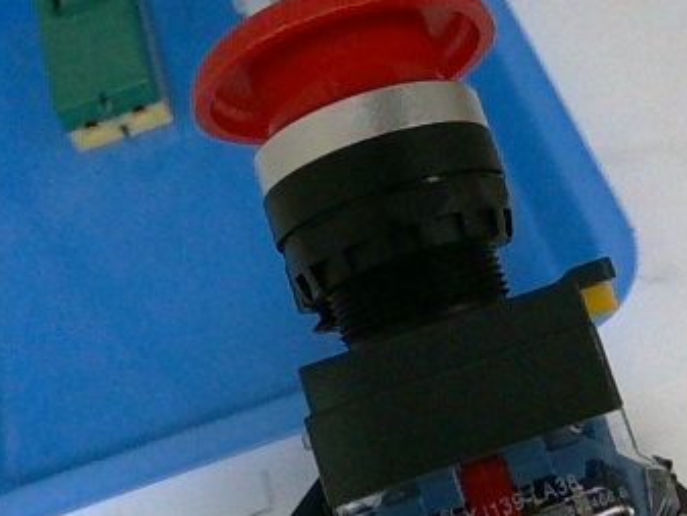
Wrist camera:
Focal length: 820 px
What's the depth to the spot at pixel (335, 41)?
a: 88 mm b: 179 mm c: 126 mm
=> a: 88 mm
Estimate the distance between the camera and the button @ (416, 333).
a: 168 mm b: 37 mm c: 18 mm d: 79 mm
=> d: 79 mm
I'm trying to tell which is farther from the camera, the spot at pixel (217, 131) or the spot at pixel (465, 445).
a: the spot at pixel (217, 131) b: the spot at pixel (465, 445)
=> a: the spot at pixel (217, 131)
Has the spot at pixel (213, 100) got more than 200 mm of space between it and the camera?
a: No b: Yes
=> a: No
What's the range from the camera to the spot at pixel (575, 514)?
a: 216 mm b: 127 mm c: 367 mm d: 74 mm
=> d: 74 mm
